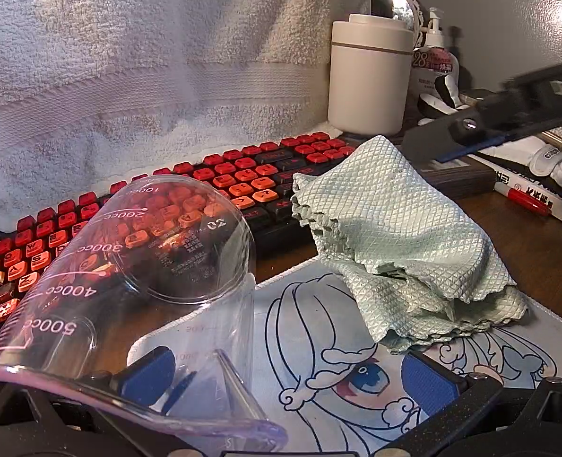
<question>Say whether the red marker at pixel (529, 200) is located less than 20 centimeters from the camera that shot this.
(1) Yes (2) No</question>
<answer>(2)</answer>
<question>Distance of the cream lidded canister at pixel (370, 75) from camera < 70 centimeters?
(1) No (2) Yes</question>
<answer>(2)</answer>
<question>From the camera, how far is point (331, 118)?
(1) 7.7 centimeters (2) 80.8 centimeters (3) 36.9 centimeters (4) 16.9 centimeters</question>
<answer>(3)</answer>
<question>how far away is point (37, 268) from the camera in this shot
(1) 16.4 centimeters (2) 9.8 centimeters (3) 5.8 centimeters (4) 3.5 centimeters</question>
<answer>(1)</answer>
